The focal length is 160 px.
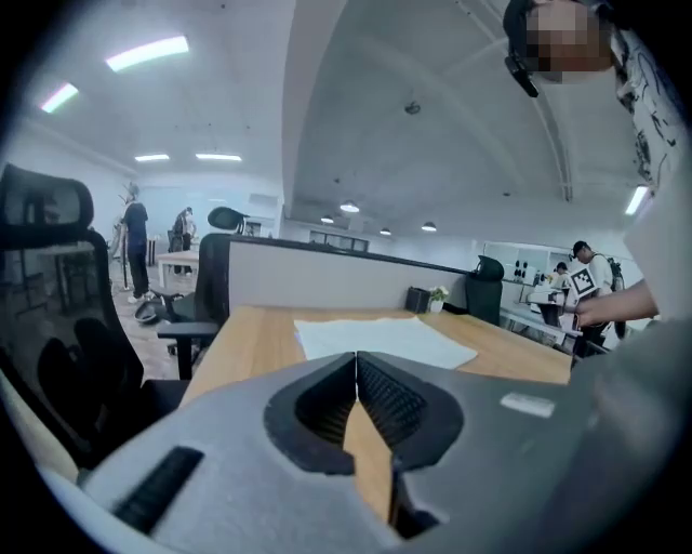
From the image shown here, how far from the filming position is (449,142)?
242.0 cm

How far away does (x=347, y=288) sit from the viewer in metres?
0.729

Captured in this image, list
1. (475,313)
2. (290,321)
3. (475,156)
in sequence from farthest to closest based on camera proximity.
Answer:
(475,156)
(475,313)
(290,321)

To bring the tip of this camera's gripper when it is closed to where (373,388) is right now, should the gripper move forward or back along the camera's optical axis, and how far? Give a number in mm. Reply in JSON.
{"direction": "back", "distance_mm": 23}

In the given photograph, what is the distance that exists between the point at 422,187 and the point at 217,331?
18.364 ft

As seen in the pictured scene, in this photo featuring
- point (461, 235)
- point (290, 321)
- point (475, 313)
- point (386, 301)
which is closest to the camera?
point (290, 321)

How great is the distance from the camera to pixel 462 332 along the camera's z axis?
2.009 feet

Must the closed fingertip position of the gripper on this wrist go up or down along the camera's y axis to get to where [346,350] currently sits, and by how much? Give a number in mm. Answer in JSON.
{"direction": "down", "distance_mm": 153}

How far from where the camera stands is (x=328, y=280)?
0.688m

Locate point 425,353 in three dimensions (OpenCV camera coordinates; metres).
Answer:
(0.219, 0.238, 0.432)

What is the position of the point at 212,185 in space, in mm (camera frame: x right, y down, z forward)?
(-4060, -2564, 3575)

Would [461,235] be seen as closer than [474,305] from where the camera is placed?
No

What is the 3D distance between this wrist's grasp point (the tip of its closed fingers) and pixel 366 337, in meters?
0.421

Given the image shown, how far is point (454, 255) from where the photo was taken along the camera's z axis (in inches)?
214.93

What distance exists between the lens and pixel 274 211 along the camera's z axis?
449.4cm

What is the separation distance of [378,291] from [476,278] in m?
0.775

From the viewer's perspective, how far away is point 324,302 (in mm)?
700

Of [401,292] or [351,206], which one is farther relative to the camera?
[351,206]

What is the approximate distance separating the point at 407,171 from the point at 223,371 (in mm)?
4970

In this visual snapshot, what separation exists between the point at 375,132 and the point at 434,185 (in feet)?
8.222

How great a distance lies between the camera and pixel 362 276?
2.447 ft

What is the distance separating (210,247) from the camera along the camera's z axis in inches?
28.33

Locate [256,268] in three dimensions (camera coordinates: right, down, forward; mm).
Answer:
(-359, -16, 569)

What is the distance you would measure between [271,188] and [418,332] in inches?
209.20

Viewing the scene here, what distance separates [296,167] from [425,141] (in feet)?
8.469

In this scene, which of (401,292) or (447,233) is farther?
(447,233)

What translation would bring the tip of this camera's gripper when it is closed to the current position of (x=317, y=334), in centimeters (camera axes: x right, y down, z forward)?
(-11.1, 13.3, 35.9)
